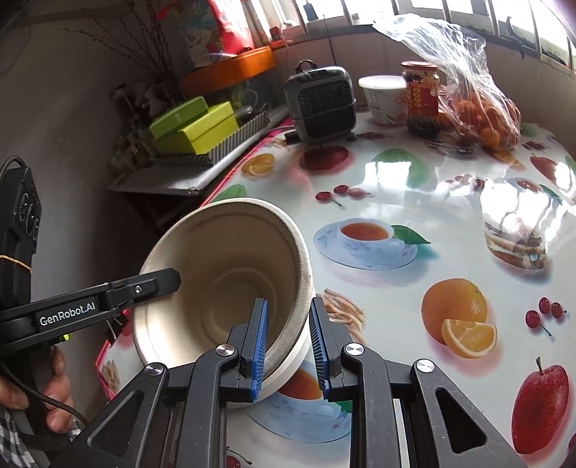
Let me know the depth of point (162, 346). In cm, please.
12.8 centimetres
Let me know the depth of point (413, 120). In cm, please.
33.7 centimetres
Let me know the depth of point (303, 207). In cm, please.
30.0 centimetres
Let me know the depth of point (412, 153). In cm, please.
31.7 centimetres
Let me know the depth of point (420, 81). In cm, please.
27.2 centimetres
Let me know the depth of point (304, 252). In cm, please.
12.2 centimetres
